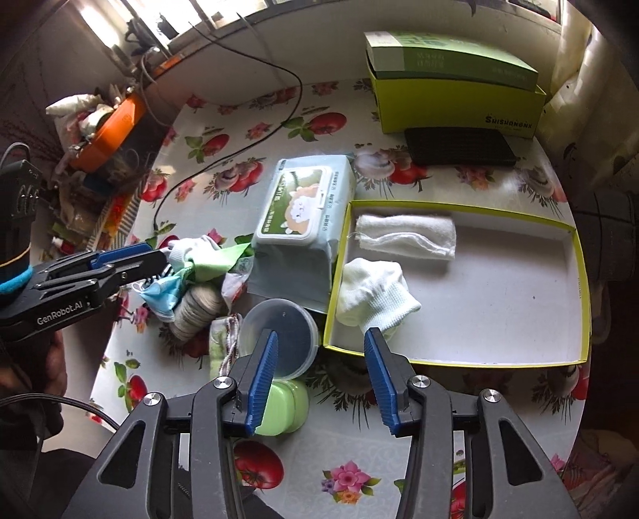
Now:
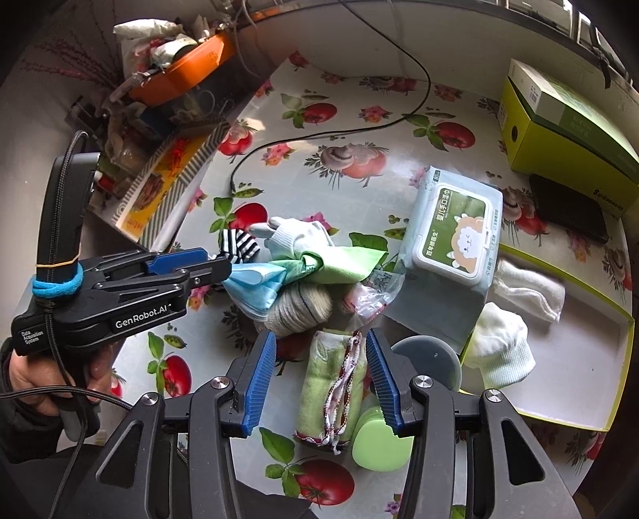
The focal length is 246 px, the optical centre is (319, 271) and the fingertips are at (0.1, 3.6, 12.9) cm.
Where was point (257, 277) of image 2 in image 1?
[157, 287]
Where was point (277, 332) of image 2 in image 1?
[185, 329]
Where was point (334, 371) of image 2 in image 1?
[224, 350]
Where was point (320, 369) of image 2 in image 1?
[216, 352]
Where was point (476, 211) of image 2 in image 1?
[311, 180]
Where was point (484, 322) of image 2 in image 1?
[349, 277]
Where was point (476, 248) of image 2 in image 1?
[309, 211]
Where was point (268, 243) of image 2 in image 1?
[169, 261]
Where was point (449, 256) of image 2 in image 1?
[282, 226]
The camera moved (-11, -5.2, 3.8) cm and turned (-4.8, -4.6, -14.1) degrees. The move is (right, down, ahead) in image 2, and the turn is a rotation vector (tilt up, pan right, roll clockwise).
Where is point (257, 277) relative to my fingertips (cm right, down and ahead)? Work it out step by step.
Same point in image 1: (157, 287)
Lens distortion: too large to triangulate
Depth ≈ 22.6 cm
Right of the camera = (x - centre x) × depth / focal length = (257 - 319) × 22.6 / 246 = -5.7 cm
Down from the camera = (y - centre y) × depth / focal length = (277 - 271) × 22.6 / 246 = 0.6 cm
From the fingertips = (right, down, depth) - fingertips = (-5.7, 0.6, 22.6) - (0.1, 3.6, 12.9) = (-5.8, -3.0, 9.7) cm
Between the fingers? no
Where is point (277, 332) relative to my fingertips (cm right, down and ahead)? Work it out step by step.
Same point in image 1: (185, 329)
Lens distortion: too large to triangulate
Depth ≈ 24.1 cm
Right of the camera ≈ -4.2 cm
Down from the camera ≈ 6.2 cm
From the fingertips = (right, down, depth) - fingertips = (-4.2, 6.2, 24.1) - (0.1, 3.6, 12.9) = (-4.3, 2.6, 11.2) cm
Between the fingers? no
